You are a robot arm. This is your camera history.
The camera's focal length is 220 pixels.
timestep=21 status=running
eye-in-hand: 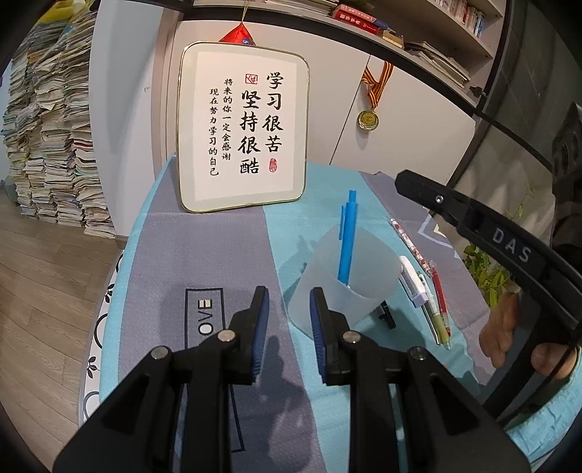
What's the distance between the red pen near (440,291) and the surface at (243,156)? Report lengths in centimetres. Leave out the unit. 36.0
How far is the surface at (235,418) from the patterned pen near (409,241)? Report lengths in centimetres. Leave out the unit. 36.2
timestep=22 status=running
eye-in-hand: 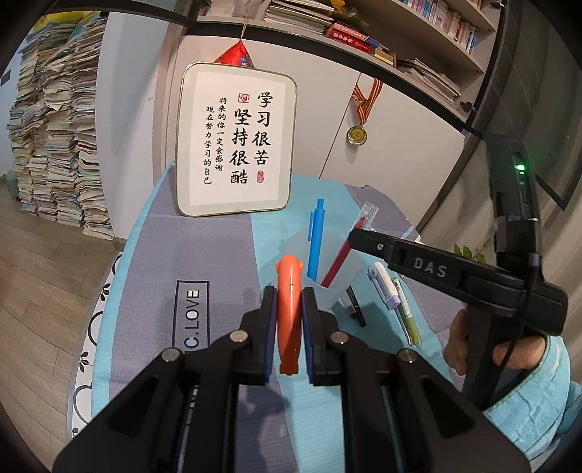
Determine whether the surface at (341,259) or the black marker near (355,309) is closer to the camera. surface at (341,259)
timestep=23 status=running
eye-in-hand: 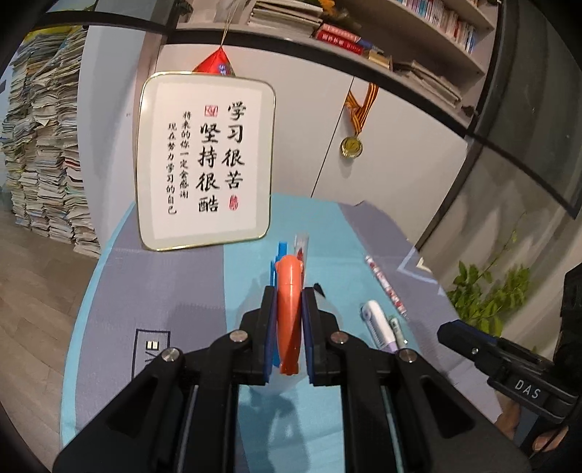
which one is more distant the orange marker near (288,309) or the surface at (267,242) surface at (267,242)
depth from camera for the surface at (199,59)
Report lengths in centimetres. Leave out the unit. 38.2
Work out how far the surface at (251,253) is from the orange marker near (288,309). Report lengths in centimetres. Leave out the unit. 21.2
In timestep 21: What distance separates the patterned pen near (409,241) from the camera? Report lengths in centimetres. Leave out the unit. 35.3
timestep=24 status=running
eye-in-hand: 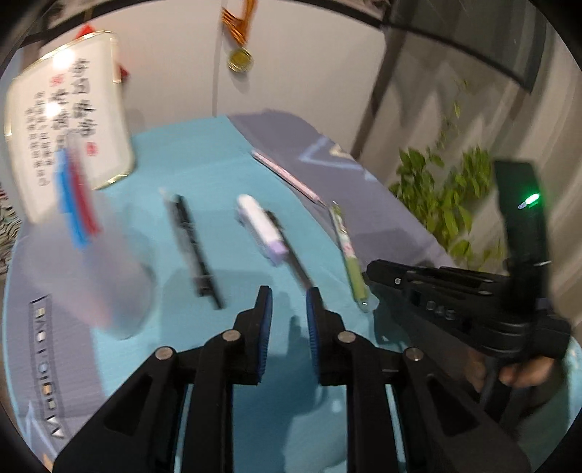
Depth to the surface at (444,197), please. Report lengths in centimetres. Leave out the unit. 50.6
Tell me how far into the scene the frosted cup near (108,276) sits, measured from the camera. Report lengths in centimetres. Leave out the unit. 9.2
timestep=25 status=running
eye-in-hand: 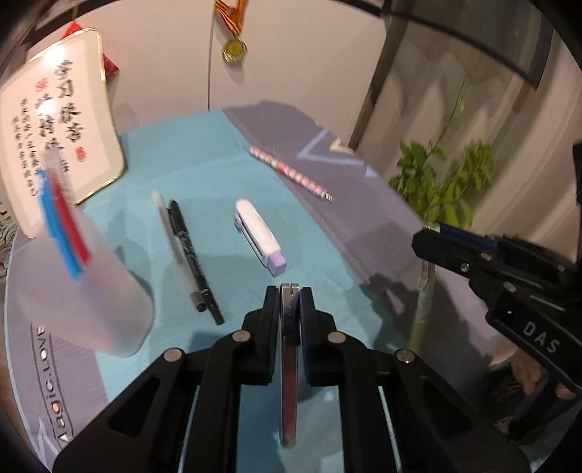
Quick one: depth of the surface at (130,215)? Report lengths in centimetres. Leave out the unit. 19.8
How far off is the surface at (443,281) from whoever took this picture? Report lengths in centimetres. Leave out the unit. 21.6
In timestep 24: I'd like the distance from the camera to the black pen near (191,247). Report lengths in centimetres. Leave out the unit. 18.8
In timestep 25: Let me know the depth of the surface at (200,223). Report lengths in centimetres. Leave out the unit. 21.0
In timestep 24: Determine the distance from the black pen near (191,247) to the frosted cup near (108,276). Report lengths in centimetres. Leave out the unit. 9.8
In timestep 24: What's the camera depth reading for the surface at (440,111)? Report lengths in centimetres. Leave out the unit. 50.3
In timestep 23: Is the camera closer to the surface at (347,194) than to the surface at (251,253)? No
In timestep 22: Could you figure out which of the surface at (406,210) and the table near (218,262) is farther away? surface at (406,210)
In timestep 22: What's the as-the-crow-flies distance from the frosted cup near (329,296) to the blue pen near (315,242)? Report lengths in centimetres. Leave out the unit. 5.3
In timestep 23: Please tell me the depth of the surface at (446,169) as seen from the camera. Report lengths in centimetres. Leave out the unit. 65.6
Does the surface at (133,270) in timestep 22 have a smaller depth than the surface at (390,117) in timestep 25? Yes
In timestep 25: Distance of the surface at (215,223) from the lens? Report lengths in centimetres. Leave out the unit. 21.3
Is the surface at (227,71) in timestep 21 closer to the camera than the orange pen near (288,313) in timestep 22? No
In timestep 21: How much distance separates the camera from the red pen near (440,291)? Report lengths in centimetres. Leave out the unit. 29.0
